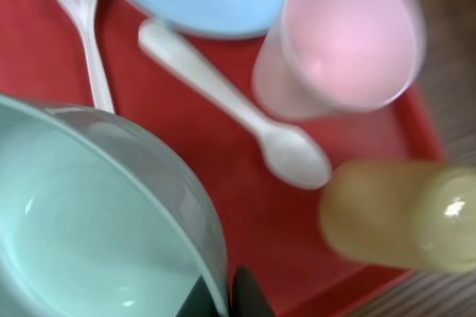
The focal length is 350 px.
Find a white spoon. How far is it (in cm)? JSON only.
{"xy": [297, 160], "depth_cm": 23.5}
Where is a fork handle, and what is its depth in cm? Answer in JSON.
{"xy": [94, 63], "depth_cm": 21.2}
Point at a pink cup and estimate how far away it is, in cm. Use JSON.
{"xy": [339, 62], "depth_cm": 16.6}
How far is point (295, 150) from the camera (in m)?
0.236
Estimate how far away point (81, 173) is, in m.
0.114
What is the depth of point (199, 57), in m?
0.229
